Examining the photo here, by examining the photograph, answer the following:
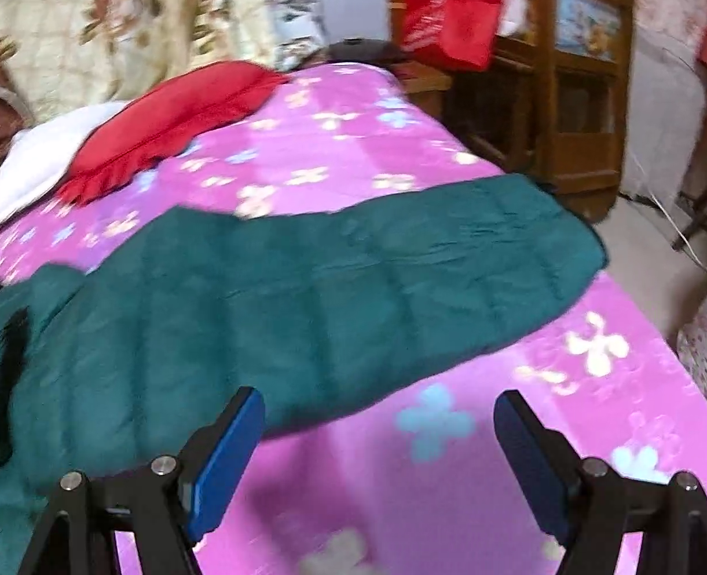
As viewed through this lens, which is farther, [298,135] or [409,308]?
[298,135]

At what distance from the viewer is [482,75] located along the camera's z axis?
808 mm

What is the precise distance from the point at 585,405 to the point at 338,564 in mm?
149

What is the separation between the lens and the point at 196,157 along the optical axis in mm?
404

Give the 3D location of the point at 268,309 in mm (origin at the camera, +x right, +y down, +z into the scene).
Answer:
(-44, 11, 181)

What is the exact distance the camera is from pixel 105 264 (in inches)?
6.95

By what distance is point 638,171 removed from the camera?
0.898 m

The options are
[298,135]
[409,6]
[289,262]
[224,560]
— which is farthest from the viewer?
[409,6]

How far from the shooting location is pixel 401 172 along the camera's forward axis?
0.326 meters

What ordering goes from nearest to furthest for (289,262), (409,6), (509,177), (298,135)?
1. (289,262)
2. (509,177)
3. (298,135)
4. (409,6)

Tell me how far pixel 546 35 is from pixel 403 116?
0.528 meters

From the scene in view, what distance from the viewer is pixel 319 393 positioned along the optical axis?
0.507ft

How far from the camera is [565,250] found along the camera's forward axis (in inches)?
7.76

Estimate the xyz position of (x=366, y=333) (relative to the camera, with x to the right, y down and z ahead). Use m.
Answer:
(0.006, 0.023, 0.175)

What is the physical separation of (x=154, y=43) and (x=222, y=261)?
83.5 cm

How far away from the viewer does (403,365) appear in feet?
0.554

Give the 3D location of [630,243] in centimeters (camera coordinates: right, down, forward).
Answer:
(86.7, -14.7, 86.2)

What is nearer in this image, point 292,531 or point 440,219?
point 292,531

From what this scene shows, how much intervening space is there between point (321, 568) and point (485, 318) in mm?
150

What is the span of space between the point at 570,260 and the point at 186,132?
50.5cm

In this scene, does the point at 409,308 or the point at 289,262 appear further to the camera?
the point at 289,262

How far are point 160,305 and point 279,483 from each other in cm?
10.5

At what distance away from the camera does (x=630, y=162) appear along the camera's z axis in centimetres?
89.3
